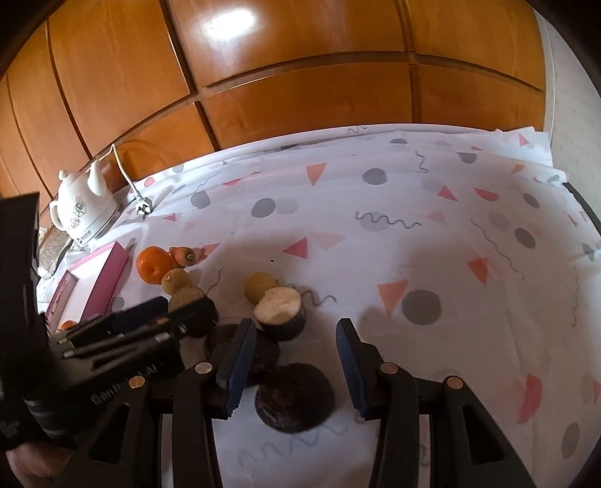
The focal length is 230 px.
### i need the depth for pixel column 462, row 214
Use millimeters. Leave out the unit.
192

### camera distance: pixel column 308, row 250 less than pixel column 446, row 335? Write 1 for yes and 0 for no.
0

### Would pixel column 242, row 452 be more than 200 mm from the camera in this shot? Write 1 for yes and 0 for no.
0

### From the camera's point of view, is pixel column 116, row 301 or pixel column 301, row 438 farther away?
pixel column 116, row 301

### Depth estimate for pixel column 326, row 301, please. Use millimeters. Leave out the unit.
168

